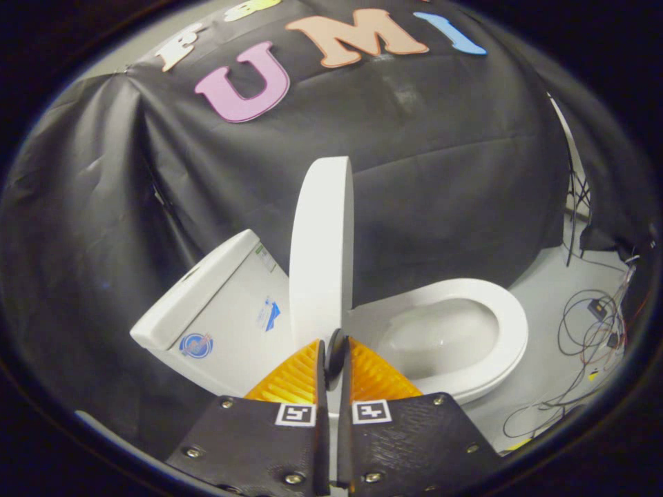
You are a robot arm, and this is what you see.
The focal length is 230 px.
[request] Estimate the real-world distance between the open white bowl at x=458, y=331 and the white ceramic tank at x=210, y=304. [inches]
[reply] Somewhere around 20in.
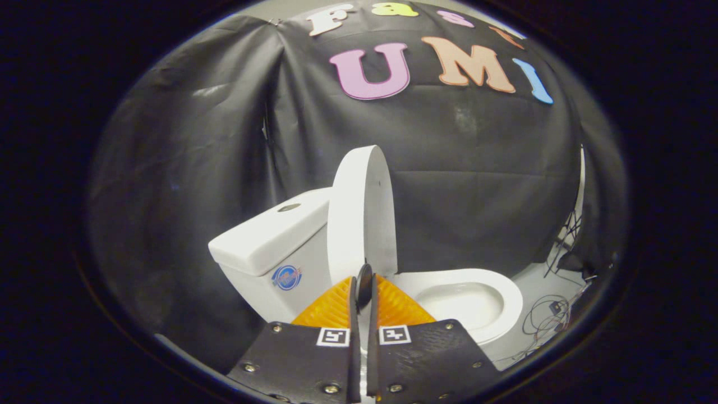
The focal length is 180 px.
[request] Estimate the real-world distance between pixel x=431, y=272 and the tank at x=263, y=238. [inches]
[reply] Somewhere around 19in.
